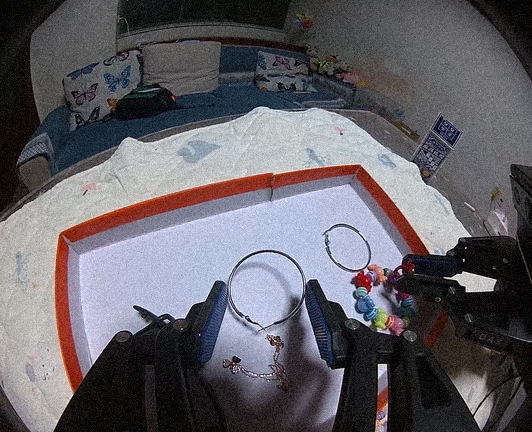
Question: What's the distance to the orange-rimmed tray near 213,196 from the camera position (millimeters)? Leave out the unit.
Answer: 153

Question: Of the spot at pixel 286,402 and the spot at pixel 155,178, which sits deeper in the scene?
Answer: spot at pixel 155,178

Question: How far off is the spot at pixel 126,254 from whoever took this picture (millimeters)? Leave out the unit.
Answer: 128

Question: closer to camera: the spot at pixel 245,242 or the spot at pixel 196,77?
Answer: spot at pixel 245,242

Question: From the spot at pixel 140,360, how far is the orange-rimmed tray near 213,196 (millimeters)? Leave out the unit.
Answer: 124

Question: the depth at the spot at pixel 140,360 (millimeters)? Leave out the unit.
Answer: 59

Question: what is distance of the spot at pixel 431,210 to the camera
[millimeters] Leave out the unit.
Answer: 240

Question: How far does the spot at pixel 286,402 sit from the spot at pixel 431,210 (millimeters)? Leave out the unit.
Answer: 317

